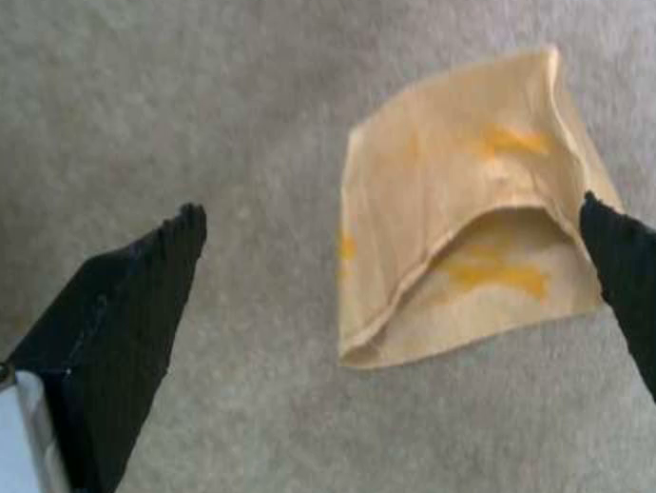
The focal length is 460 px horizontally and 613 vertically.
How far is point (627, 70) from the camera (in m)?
0.297
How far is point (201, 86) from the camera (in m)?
0.346
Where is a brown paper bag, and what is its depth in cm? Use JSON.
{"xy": [470, 172], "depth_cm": 25.4}
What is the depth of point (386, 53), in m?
0.326
